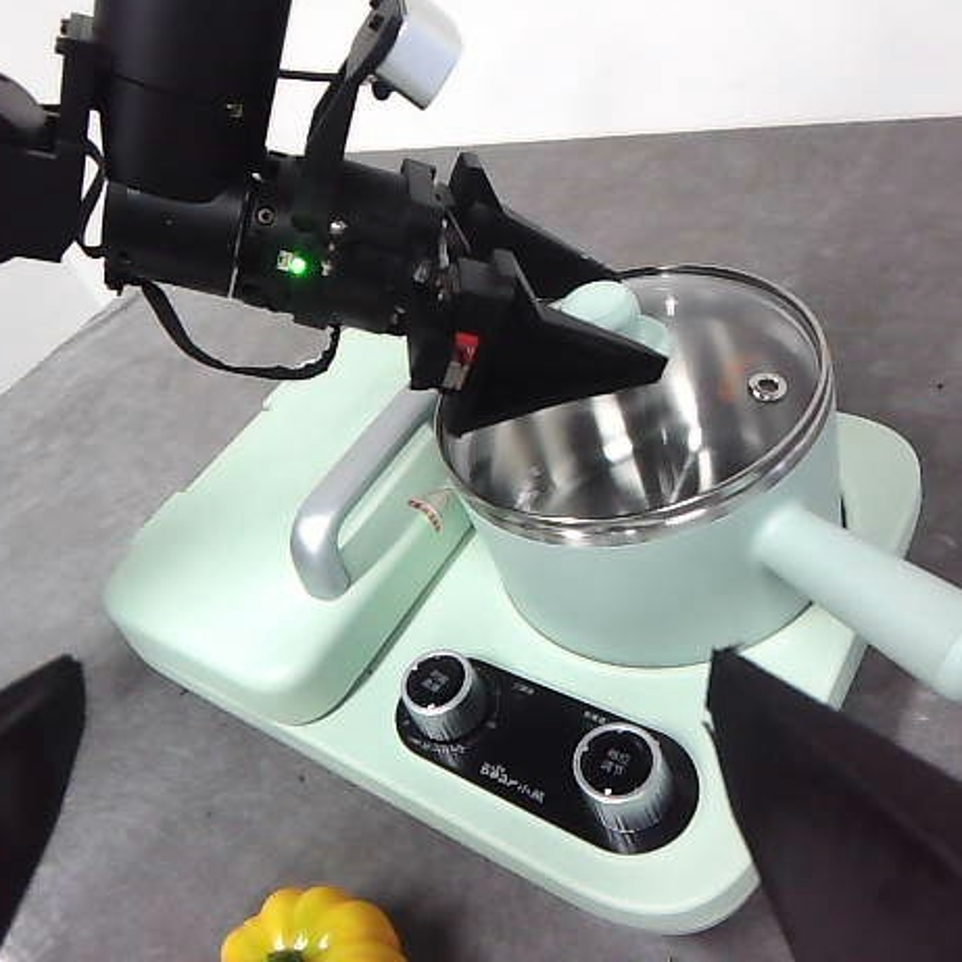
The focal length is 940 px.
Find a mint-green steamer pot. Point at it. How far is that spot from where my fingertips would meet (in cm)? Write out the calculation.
Where the fingertips would meet: pixel (401, 684), depth: about 12.3 cm
Mint-green steamer pot: pixel (658, 522), depth: about 33.3 cm
Forward = object depth - fingertip depth = 33.3 - 12.3 = 21.0 cm
Right of the fingertips: about 9.2 cm
Down from the fingertips: about -0.7 cm
Straight-line distance = sqrt(forward^2 + right^2 + down^2) = sqrt(21.0^2 + 9.2^2 + (-0.7)^2) = 22.9 cm
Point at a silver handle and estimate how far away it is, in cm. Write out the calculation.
Location: (316, 535)
Opposite edges: (305, 587), (397, 393)
Span in pixels = sqrt((397 - 305)^2 + (587 - 393)^2) = 215 px
True span: about 10.6 cm
Depth = focal length * true span / span in pixels = 940 * 10.6 / 215 = 46.3 cm
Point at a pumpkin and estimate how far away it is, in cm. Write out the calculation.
Location: (305, 925)
Opposite edges: (241, 924), (391, 924)
Span in pixels = 391 - 241 = 150 px
True span: about 6.2 cm
Depth = focal length * true span / span in pixels = 940 * 6.2 / 150 = 38.9 cm
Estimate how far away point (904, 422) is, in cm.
50.1
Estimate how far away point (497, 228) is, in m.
0.367
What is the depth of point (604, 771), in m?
0.344
